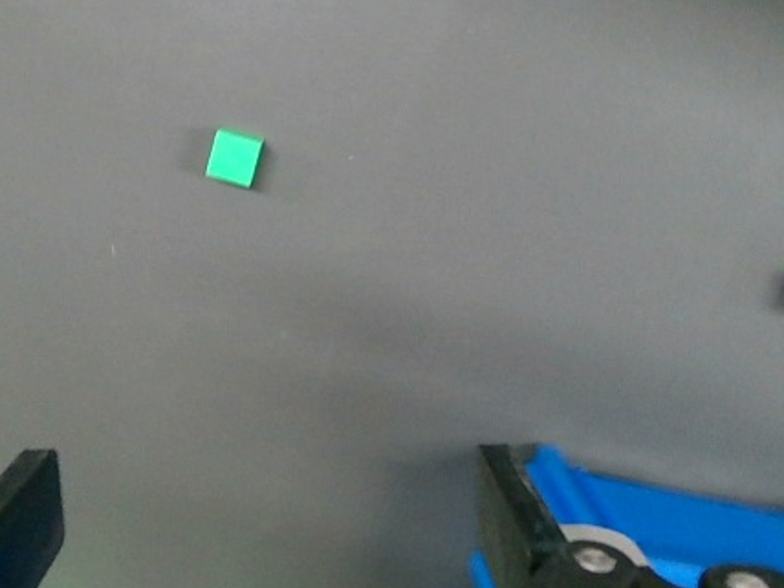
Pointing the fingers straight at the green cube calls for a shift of 2 inches left and 3 inches up.
